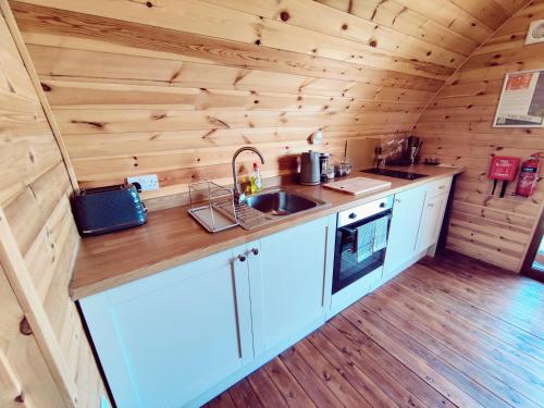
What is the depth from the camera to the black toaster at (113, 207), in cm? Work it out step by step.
Edge pixels: (74, 215), (143, 201)
Real span across the view ≈ 33.2 cm
Apparent span = √((143 - 74)² + (215 - 201)²) = 70 px
Focal length ≈ 250 px
Distance from the camera = focal length · real span / apparent span = 250 · 33.2 / 70 = 118.6 cm
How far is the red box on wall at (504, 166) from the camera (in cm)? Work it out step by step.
Edge pixels: (489, 168), (519, 168)
Real span across the view ≈ 26.9 cm
Apparent span = 519 - 489 = 30 px
Distance from the camera = focal length · real span / apparent span = 250 · 26.9 / 30 = 224.2 cm
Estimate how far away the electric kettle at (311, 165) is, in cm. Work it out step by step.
Edge pixels: (310, 150), (309, 185)
Real span across the view ≈ 27.5 cm
Apparent span = √((310 - 309)² + (185 - 150)²) = 35 px
Distance from the camera = focal length · real span / apparent span = 250 · 27.5 / 35 = 196.4 cm
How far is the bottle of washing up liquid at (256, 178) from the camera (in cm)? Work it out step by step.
Edge pixels: (254, 162), (255, 193)
Real span across the view ≈ 22.5 cm
Apparent span = √((255 - 254)² + (193 - 162)²) = 31 px
Distance from the camera = focal length · real span / apparent span = 250 · 22.5 / 31 = 181.5 cm
